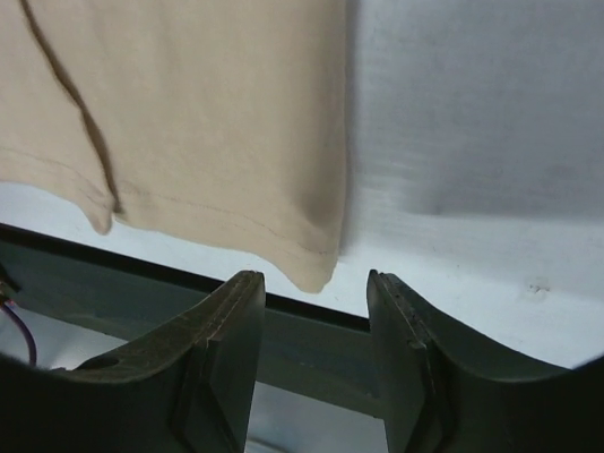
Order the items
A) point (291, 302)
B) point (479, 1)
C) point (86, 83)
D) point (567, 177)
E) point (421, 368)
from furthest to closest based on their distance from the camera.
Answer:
point (291, 302), point (86, 83), point (567, 177), point (479, 1), point (421, 368)

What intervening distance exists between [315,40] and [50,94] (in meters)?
0.12

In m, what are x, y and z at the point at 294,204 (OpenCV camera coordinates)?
(-0.003, -0.009, 0.179)

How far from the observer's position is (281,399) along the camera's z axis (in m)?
0.40

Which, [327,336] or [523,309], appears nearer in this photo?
[523,309]

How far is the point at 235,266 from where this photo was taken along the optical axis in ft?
0.79

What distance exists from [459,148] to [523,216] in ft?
0.11

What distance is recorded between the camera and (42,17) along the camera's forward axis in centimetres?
15.4

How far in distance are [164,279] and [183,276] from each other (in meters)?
0.02

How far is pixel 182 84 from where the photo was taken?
0.506 feet

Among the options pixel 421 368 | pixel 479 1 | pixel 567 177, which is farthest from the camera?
pixel 567 177

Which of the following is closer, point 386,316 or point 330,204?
point 386,316

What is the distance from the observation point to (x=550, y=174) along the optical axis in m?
0.13

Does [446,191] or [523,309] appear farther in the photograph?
[523,309]

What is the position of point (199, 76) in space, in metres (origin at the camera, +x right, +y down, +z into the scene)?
(-0.034, -0.050, 0.149)

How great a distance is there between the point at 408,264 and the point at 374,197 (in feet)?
0.13

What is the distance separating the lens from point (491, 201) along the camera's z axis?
0.472 feet

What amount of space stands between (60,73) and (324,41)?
11.1cm

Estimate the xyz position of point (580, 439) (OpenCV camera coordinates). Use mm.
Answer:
(24, 18, 37)

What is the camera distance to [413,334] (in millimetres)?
88

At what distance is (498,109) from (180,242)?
17.7cm

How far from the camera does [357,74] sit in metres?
0.13

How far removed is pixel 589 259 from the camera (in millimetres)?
148
